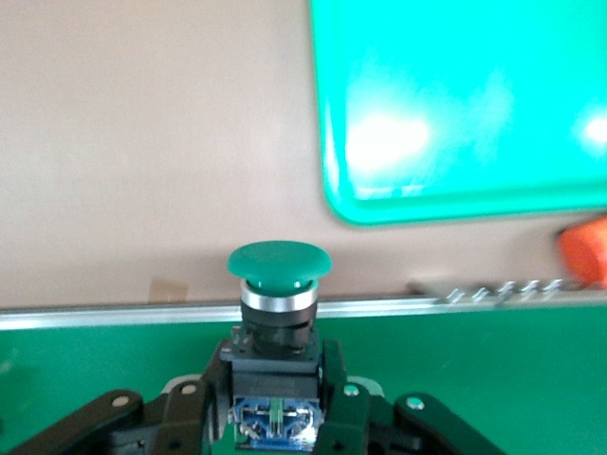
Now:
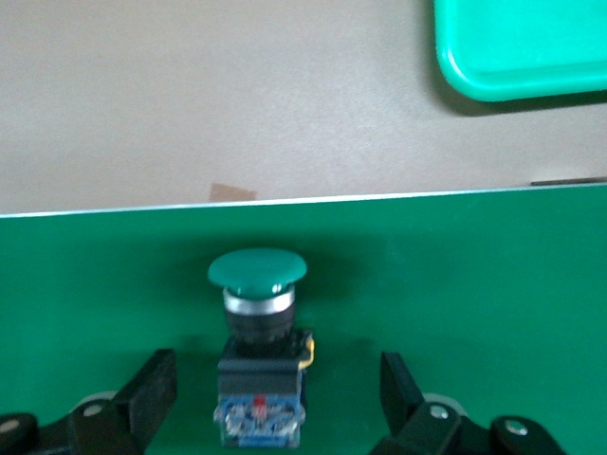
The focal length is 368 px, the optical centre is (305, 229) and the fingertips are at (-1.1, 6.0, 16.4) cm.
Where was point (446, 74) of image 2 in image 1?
[332, 201]
